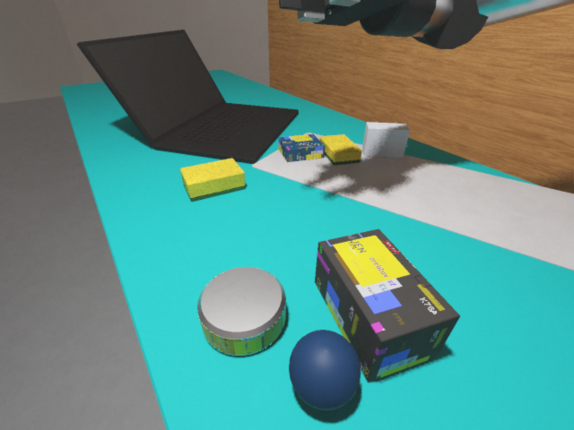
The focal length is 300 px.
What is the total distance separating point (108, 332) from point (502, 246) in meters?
1.209

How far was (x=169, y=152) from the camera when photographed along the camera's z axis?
0.637 metres

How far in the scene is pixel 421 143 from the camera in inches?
27.16

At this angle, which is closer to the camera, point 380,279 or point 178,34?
point 380,279

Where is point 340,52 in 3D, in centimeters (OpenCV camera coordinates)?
(20.9, -63.6, 115.4)

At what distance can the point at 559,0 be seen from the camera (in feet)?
1.091

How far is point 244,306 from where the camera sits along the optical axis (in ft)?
0.901

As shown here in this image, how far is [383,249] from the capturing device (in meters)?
0.298

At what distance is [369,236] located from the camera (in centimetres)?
31.4

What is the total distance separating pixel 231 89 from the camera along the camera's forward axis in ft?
3.633

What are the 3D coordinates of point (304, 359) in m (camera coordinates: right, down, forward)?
(0.013, 0.107, 0.219)

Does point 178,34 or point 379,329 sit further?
point 178,34

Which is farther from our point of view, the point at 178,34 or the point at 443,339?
the point at 178,34

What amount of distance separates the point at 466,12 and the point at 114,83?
0.616m

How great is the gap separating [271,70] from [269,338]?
5.166 feet

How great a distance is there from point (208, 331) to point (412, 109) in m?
0.985

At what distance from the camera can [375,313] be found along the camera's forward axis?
0.237 meters
